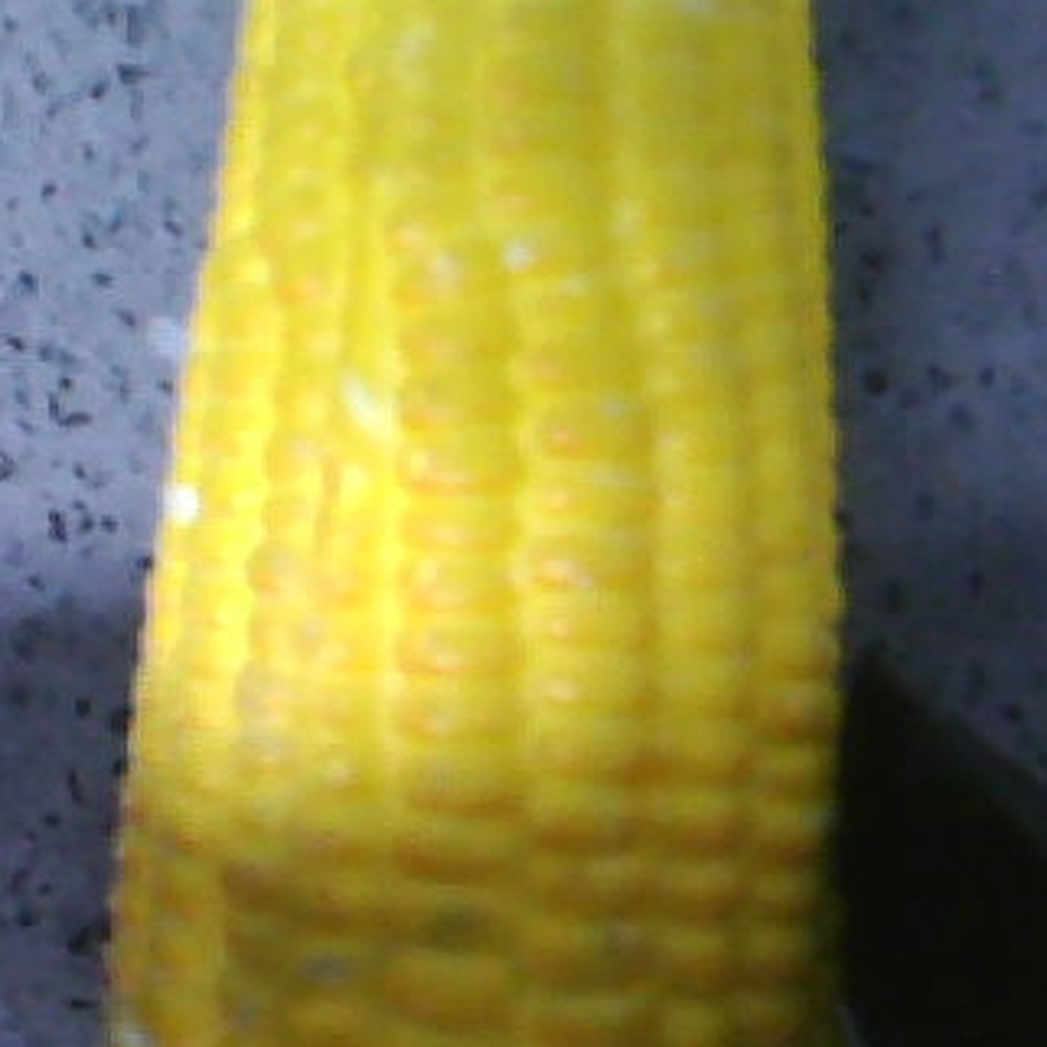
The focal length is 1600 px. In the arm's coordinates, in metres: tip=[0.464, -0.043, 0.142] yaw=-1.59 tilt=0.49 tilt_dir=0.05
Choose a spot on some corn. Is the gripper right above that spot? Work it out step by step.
Corn: pixel (474, 918)
Spot straight below the gripper: (363, 833)
Error right in the picture ≈ 0.007 m
Error up in the picture ≈ -0.002 m
Picture right, in the arm's axes = (cos(yaw), sin(yaw)) = (cos(-1.59), sin(-1.59)) = (-0.019, -1.000)
Picture up, in the arm's axes = (-sin(yaw), cos(yaw)) = (1.000, -0.019)
Move = error right * picture right + error up * picture up = 0.007 * (-0.019, -1.000) + (-0.002) * (1.000, -0.019) = (-0.002, -0.007) m
Target = tip + move = (0.464, -0.043) + (-0.002, -0.007) = (0.462, -0.050) m
Length of the move = sqrt((-0.002)^2 + (-0.007)^2) = 0.007 m
Lined up (within 0.02 m)? 0.007 < 0.02, so yes
